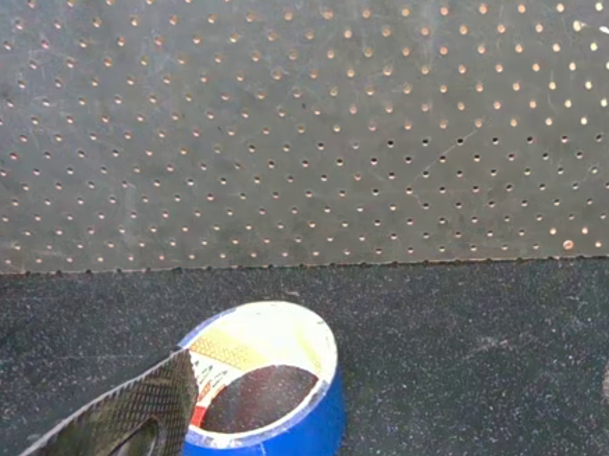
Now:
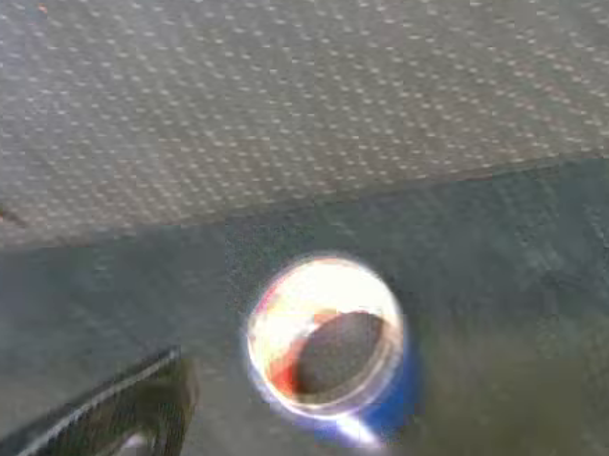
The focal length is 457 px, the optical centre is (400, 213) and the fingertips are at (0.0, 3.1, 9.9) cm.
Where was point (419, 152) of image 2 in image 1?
[382, 228]
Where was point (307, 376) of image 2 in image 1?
[216, 420]
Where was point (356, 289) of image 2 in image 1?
[298, 333]
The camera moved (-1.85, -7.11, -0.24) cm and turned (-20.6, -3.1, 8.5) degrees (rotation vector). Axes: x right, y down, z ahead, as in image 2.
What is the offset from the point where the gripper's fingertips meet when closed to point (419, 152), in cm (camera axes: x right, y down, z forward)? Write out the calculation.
Match in image 1: (382, 228)
Lens distortion: small
Without the rotation = (382, 228) rotated by (20.6, 3.1, -8.5) degrees = (396, 60)
Parallax in y = 60 − 152 = -92 px
Pixels from centre = 60 − 213 = -153 px
Depth = (focal length × move down − pixels from centre × move ahead) ÷ parallax = (457 × (-7.11) − (-153) × (-0.24)) ÷ (-92) = (-3249.27 − 36.72) ÷ (-92) = -3285.99 ÷ (-92) = 35.7 cm
Right of the camera = (x − centre x) × depth ÷ focal length = (419 − 400) × 35.7 ÷ 457 = 1.5 cm
Down from the camera = (y − centre y) × depth ÷ focal length = (152 − 213) × 35.7 ÷ 457 = -4.8 cm
Offset = (right, down, depth) − fingertips = (1.5, -4.8, 35.7) − (0.0, 3.1, 9.9) = (1.5, -7.9, 25.8) cm
Is that point where the fingertips would close? no
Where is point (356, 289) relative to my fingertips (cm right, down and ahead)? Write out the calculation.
Match in image 1: (298, 333)
Lens distortion: small
Without the rotation = (298, 333) rotated by (20.6, 3.1, -8.5) degrees = (333, 177)
Parallax in y = 177 − 289 = -112 px
Pixels from centre = 177 − 213 = -36 px
Depth = (focal length × move down − pixels from centre × move ahead) ÷ parallax = (457 × (-7.11) − (-36) × (-0.24)) ÷ (-112) = (-3249.27 − 8.64) ÷ (-112) = -3257.91 ÷ (-112) = 29.1 cm
Right of the camera = (x − centre x) × depth ÷ focal length = (356 − 400) × 29.1 ÷ 457 = -2.8 cm
Down from the camera = (y − centre y) × depth ÷ focal length = (289 − 213) × 29.1 ÷ 457 = 4.8 cm
Offset = (right, down, depth) − fingertips = (-2.8, 4.8, 29.1) − (0.0, 3.1, 9.9) = (-2.8, 1.7, 19.2) cm
Is that point where the fingertips would close? no
